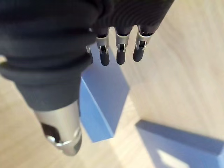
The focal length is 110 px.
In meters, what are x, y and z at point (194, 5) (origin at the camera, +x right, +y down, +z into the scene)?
(0.109, -0.103, 0.130)

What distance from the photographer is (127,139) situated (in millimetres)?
367

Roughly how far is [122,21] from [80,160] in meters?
0.344

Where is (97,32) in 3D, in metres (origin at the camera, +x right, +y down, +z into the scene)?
(-0.009, -0.048, 0.093)

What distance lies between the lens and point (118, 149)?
35.2 cm

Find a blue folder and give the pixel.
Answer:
[105, 99]

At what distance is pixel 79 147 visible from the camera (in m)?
0.082

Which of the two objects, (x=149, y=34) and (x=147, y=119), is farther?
(x=147, y=119)

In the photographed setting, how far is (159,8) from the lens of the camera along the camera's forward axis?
54 mm

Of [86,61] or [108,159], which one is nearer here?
[86,61]

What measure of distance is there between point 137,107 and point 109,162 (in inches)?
7.66

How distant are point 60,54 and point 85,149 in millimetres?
319

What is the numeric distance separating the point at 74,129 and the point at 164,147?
11.19 inches

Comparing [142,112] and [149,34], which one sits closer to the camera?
[149,34]

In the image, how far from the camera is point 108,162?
33.3 cm

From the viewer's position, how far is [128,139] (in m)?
0.369

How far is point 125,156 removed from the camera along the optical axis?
1.187 feet

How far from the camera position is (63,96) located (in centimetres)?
5.5
